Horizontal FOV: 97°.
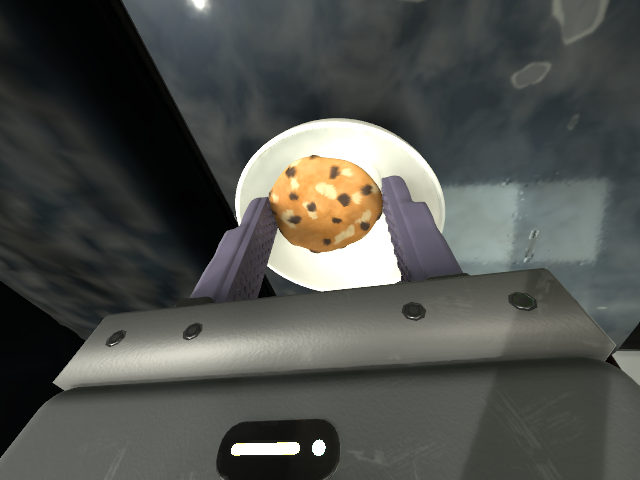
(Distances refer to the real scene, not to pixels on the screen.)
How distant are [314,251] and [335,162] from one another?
5.5 cm

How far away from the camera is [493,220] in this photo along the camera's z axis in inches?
10.32

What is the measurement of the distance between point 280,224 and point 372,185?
2.10 inches

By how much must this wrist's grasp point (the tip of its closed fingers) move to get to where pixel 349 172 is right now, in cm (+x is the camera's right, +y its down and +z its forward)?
(1.1, -1.2, -1.8)

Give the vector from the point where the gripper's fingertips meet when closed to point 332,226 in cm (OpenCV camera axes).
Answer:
(0.3, 1.2, 0.2)

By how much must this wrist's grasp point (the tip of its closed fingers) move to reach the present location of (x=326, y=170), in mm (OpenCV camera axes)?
(0, -13, -19)

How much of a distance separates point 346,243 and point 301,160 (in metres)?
0.055

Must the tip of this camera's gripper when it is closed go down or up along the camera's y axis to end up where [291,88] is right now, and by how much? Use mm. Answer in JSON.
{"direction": "up", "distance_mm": 94}

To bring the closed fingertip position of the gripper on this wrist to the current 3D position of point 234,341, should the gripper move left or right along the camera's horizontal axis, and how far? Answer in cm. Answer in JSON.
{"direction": "left", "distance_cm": 2.2}

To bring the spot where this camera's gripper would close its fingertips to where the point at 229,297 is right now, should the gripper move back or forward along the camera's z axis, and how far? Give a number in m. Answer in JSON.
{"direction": "back", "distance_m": 0.057}

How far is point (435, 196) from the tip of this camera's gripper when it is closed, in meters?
0.081

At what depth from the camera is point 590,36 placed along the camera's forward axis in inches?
6.71

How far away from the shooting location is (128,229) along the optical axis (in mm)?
393

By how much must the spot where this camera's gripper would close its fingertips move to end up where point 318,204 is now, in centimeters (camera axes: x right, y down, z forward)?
(-0.4, 0.1, -0.7)

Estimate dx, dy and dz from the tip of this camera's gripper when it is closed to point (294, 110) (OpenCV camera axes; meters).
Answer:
(-0.024, -0.082, 0.069)

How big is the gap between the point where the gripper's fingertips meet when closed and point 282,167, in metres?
0.090

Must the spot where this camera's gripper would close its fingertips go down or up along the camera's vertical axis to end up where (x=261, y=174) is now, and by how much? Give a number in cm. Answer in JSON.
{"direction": "up", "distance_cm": 3.0}

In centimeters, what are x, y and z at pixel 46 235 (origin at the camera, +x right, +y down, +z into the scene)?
(-40.1, -0.7, 41.2)

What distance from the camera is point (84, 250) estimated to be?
0.426 metres

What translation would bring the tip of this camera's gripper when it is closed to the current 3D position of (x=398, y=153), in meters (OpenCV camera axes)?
(0.052, -0.041, 0.046)
